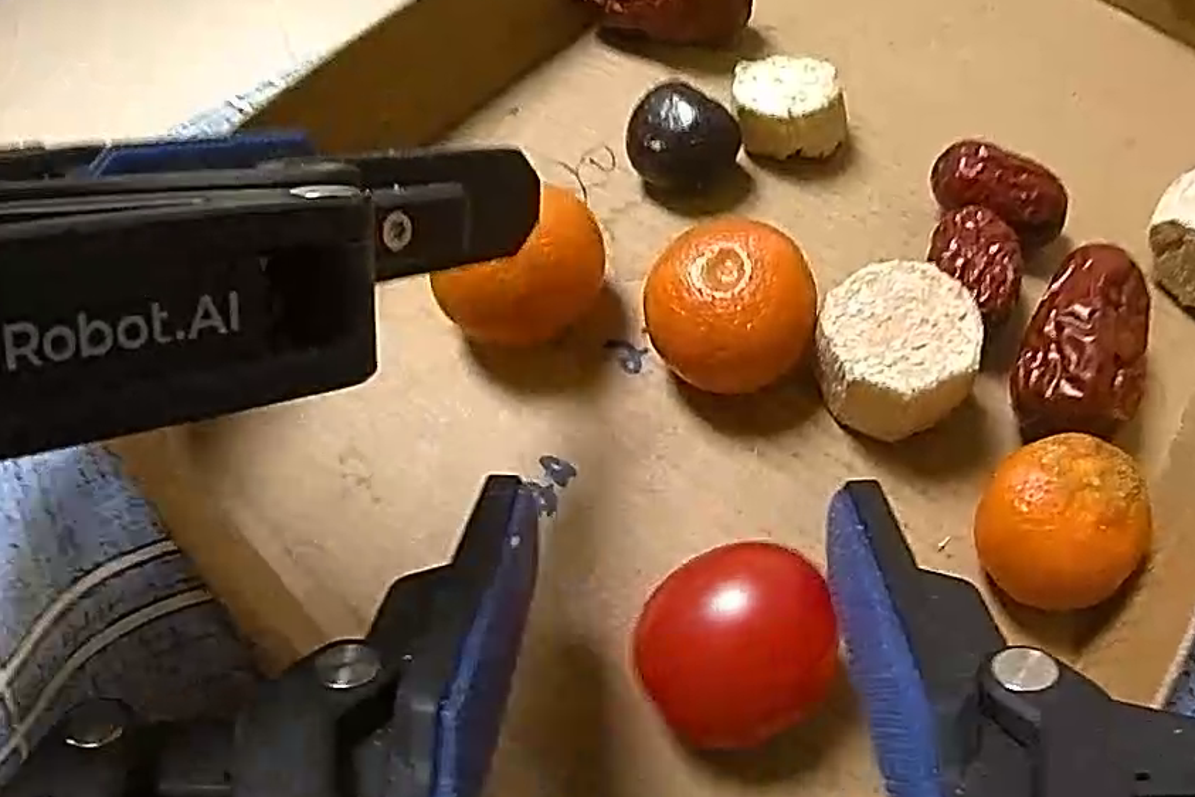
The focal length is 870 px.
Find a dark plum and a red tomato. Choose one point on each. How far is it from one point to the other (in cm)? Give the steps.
Dark plum: at (683, 136), depth ≈ 19.5 cm
Red tomato: at (736, 644), depth ≈ 11.1 cm
Offset in the image plane ≈ 8.2 cm
Depth offset = 19.5 - 11.1 = 8.4 cm
Total distance = sqrt(offset in the image plane^2 + depth offset^2) = sqrt(8.2^2 + 8.4^2) = 11.7 cm
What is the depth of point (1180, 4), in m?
0.238
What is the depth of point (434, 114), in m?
0.223
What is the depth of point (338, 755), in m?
0.063
